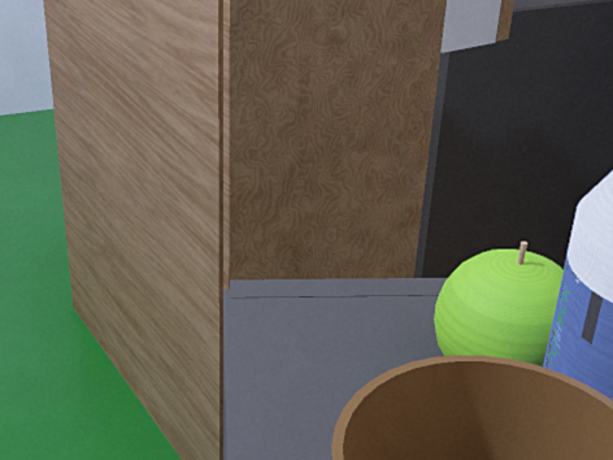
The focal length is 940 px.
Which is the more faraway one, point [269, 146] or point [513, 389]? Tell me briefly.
Looks like point [269, 146].

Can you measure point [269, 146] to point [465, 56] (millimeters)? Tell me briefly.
~996 millimeters

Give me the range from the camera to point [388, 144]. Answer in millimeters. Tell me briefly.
Approximately 703 millimeters.

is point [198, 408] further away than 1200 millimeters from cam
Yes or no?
no

